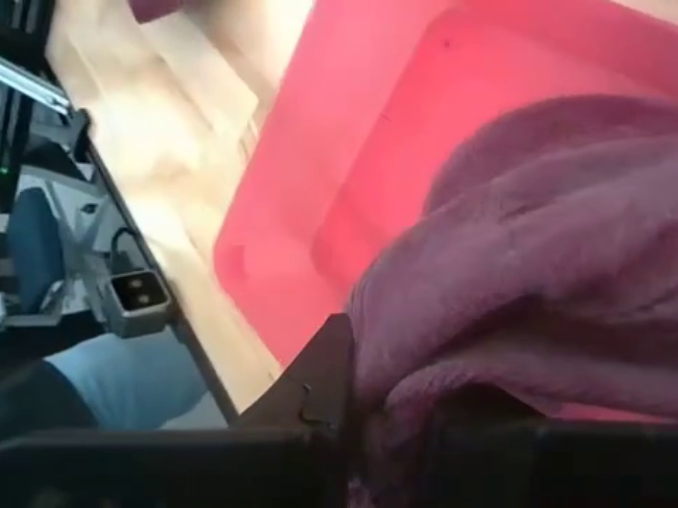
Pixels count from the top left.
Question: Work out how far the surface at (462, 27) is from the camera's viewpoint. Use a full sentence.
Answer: The surface at (462, 27) has a depth from the camera of 225 mm.

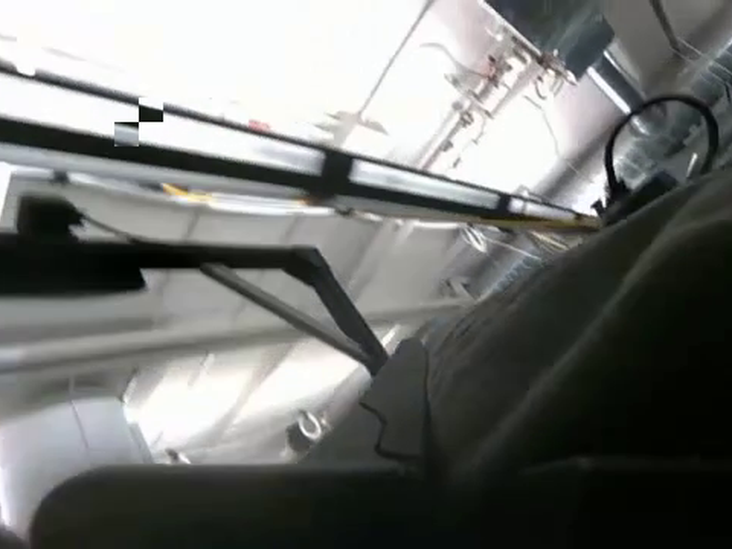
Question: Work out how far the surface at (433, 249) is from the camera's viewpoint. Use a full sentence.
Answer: The surface at (433, 249) has a depth from the camera of 4116 mm.

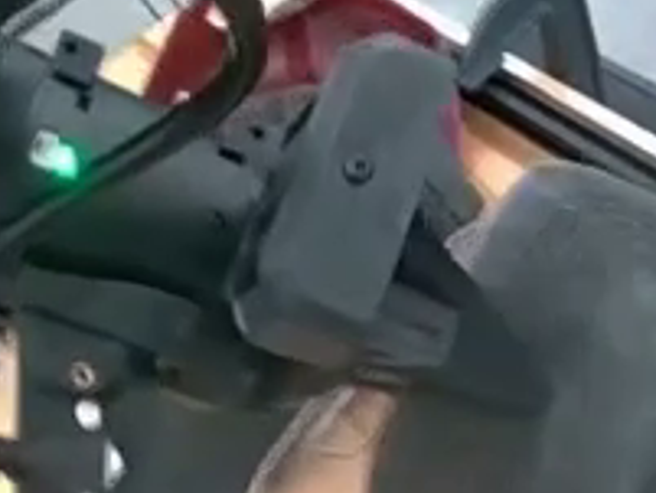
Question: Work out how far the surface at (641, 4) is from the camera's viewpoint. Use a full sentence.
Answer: The surface at (641, 4) has a depth from the camera of 1972 mm.

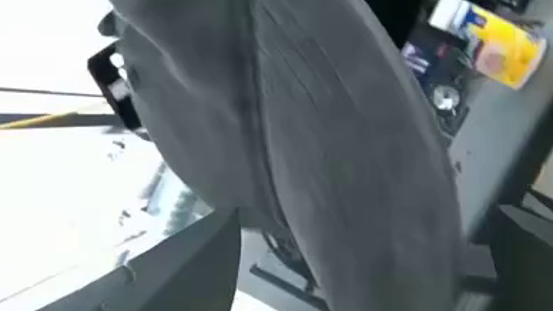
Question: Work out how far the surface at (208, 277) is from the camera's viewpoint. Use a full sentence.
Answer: The surface at (208, 277) has a depth from the camera of 85 mm.

